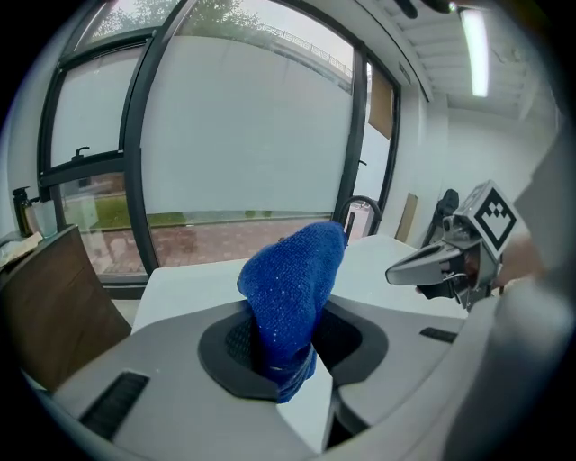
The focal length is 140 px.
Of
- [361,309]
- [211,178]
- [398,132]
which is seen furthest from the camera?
[398,132]

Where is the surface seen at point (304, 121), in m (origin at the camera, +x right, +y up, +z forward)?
(0.109, 0.799, 0.837)

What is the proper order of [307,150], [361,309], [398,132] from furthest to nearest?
[398,132] → [307,150] → [361,309]

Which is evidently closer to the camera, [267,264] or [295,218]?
[267,264]

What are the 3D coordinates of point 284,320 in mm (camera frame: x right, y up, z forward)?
(-3, -50, 67)

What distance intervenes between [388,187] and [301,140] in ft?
4.839

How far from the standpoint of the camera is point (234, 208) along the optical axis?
0.861 m

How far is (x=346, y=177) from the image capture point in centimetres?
120.4

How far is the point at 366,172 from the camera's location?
133.7cm

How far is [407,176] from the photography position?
1.401 m

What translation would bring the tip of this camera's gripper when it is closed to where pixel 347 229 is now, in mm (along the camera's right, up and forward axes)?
(313, 57, 608)

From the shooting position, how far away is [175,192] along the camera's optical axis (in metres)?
0.642

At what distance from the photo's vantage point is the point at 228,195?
2.657 ft

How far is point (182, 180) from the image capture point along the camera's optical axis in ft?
2.100

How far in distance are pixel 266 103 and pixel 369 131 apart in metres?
1.122

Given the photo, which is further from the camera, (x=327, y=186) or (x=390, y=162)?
(x=390, y=162)

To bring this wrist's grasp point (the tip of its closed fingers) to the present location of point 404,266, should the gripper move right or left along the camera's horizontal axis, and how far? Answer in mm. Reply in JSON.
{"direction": "right", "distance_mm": 157}

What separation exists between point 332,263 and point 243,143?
35.49 inches

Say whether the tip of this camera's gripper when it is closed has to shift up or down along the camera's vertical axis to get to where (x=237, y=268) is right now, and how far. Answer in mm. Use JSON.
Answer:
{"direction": "down", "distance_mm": 81}

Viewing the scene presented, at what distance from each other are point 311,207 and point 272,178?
0.442 meters

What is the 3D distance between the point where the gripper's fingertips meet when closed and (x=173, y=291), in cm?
43.5

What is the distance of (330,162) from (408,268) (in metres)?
1.152

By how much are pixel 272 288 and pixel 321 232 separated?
5.0 centimetres

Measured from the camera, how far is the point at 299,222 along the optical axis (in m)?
1.219

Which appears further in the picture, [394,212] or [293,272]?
[394,212]

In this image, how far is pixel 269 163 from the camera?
857 millimetres

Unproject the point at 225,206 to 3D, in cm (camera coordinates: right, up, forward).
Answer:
(-41.7, 15.1, 82.7)
